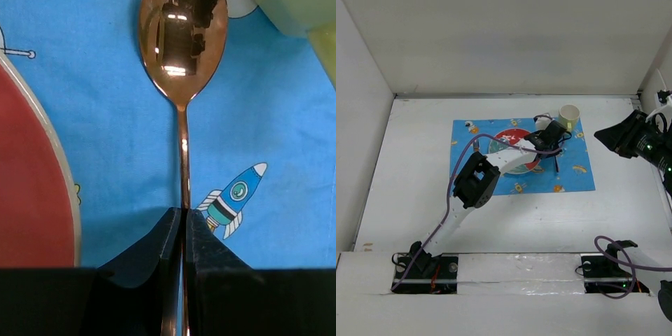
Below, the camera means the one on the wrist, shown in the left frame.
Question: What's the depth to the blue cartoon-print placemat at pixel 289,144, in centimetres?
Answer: roughly 17.5 cm

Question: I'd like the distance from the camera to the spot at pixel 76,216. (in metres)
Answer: roughly 0.123 m

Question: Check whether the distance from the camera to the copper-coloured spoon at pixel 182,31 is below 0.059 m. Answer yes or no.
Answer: no

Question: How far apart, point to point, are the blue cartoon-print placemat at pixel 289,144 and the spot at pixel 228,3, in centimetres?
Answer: roughly 8.1 cm

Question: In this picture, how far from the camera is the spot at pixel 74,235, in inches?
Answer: roughly 4.8 in

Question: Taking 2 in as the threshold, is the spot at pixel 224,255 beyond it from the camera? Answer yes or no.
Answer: yes

